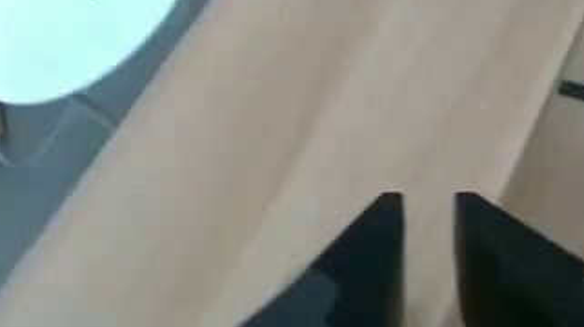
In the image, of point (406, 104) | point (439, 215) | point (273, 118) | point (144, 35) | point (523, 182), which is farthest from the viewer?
point (144, 35)

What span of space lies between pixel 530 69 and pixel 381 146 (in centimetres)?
7.1

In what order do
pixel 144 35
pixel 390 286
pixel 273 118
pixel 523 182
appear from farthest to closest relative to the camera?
1. pixel 144 35
2. pixel 523 182
3. pixel 273 118
4. pixel 390 286

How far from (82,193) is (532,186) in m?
0.260

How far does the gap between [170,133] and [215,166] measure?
0.036 meters

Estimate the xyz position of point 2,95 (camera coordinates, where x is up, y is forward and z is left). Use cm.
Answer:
(9.9, 89.8, 40.5)

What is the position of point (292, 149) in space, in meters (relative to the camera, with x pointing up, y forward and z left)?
(0.006, 0.269, -0.001)

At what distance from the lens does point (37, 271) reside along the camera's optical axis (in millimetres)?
299

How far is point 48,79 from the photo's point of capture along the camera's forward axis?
877 mm

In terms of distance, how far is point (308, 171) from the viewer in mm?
260

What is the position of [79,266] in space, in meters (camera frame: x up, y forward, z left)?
(-0.046, 0.290, 0.095)

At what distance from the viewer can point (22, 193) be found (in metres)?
1.823

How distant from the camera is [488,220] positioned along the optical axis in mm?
88

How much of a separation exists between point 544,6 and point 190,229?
0.187 m

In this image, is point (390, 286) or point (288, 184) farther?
point (288, 184)

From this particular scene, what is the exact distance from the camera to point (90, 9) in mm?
912

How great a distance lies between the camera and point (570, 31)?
0.770ft

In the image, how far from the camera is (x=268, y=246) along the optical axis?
25.3cm

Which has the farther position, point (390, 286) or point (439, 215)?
point (439, 215)

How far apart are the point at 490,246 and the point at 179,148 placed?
233 mm

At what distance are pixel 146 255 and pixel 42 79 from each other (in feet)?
2.254

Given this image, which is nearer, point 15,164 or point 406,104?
point 406,104

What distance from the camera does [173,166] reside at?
29.3 cm
